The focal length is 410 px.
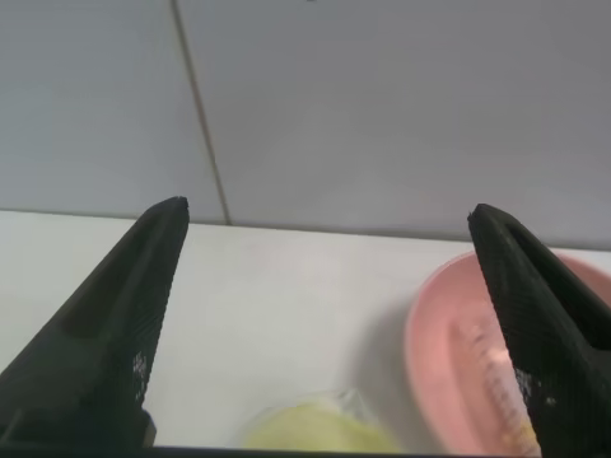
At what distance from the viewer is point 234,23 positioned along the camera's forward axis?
0.764 ft

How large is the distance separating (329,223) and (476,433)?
190mm

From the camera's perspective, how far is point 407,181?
0.31 meters

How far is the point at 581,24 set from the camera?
217 millimetres

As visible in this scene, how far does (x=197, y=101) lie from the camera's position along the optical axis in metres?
0.28

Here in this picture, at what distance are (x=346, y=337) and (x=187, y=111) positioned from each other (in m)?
0.20

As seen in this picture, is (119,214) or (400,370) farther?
(119,214)

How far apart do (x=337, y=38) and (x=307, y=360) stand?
8.26 inches

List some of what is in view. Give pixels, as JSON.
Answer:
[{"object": "beaker", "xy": [316, 431]}]

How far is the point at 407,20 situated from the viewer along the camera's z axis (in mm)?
223

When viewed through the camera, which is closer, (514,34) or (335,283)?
(514,34)

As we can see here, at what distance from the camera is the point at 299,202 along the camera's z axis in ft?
1.13

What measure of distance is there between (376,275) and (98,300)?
0.27m

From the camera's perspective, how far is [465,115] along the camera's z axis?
0.26 meters

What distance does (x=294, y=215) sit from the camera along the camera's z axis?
0.36 m

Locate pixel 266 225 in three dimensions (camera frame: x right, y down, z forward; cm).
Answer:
(-3.5, -0.3, 37.1)

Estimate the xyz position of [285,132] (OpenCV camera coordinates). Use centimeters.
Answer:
(-1.4, -6.7, 28.9)

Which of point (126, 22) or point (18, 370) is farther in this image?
point (126, 22)
